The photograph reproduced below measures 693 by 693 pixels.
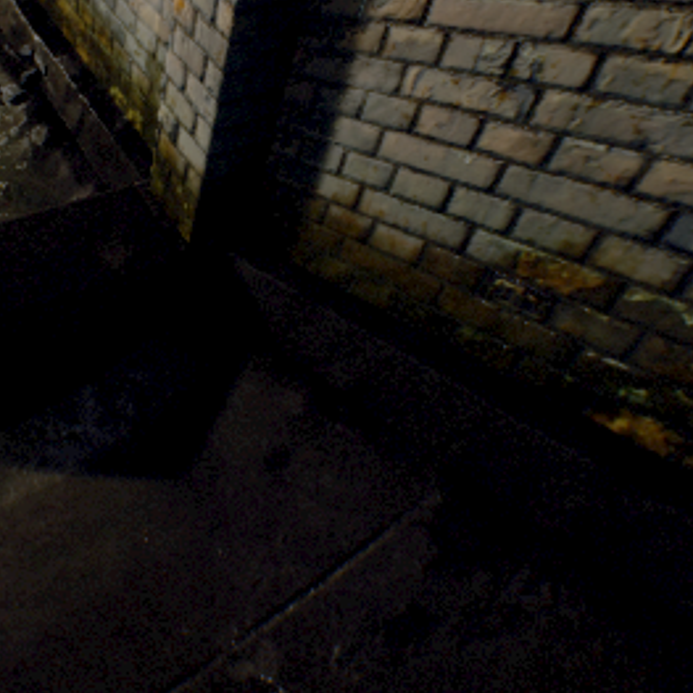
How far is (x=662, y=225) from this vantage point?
153 cm

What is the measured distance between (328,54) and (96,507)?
4.30ft

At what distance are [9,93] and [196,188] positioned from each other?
1.54 meters

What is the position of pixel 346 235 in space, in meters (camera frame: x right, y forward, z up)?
(0.00, 2.23, 0.29)

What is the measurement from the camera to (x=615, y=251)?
1.62 meters

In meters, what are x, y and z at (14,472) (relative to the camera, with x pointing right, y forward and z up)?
(-0.95, 2.42, -0.35)

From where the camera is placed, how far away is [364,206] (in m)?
2.12

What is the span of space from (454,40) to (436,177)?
32 cm

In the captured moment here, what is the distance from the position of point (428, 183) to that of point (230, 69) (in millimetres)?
561

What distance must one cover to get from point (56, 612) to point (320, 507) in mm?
650

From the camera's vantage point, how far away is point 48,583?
2.10 metres

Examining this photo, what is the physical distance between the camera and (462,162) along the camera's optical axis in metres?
1.81

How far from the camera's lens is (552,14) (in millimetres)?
1501

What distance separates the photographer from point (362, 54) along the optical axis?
1908 mm

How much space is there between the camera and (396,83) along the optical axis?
1.86 metres

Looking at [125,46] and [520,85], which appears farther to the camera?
[125,46]

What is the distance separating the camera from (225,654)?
1.90 metres

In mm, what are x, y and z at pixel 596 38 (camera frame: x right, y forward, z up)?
(429, 1459, 532)

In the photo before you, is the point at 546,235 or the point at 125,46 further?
the point at 125,46

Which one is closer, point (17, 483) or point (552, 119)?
point (552, 119)

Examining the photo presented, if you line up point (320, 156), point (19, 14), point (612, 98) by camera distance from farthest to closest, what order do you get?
point (19, 14) → point (320, 156) → point (612, 98)

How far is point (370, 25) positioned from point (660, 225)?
76 centimetres

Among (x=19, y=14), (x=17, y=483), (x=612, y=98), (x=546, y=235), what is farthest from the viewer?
(x=19, y=14)
